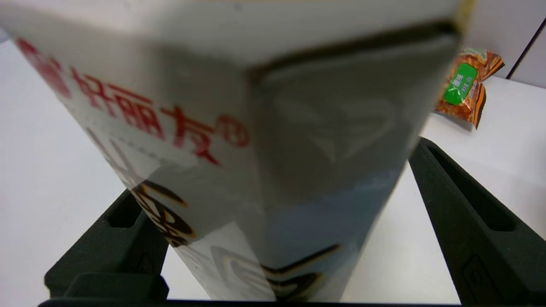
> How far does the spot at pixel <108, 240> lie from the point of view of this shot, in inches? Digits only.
2.7
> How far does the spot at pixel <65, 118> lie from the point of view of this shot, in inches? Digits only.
14.7
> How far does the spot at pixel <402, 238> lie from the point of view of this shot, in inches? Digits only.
8.5
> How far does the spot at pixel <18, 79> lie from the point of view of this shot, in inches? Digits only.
18.0
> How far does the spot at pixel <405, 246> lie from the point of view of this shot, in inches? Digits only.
8.3
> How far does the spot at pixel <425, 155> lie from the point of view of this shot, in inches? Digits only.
4.0
